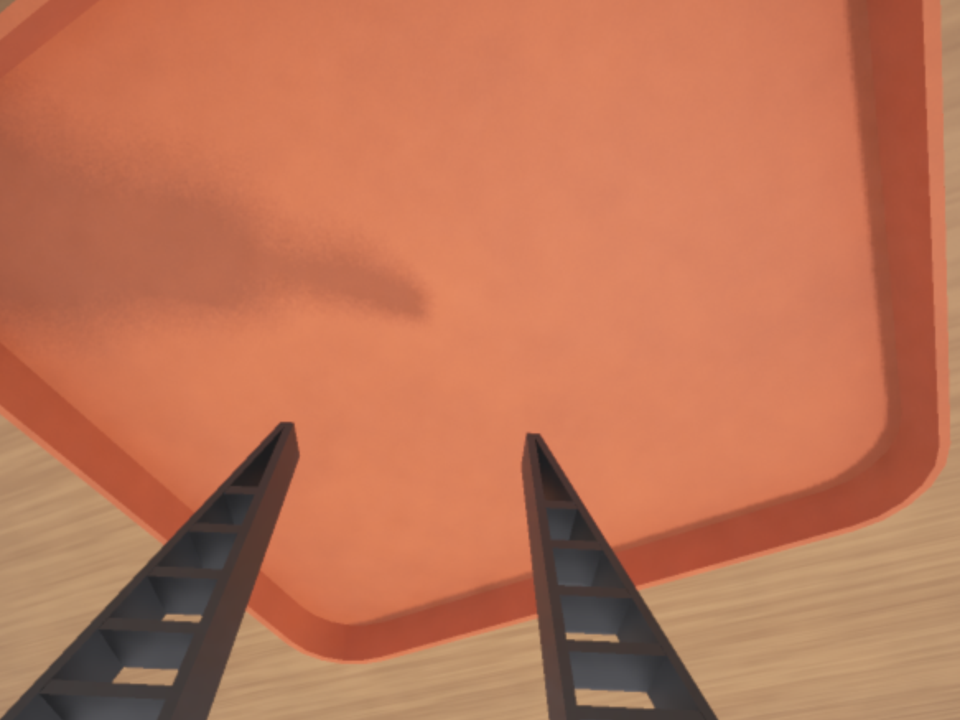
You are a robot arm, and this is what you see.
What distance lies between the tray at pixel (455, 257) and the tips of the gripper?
0.069 m
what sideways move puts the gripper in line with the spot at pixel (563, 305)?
right by 0.050 m
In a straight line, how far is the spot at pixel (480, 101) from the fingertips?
0.101 m
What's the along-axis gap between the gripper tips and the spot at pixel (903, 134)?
0.056 m
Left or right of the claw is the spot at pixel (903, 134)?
right
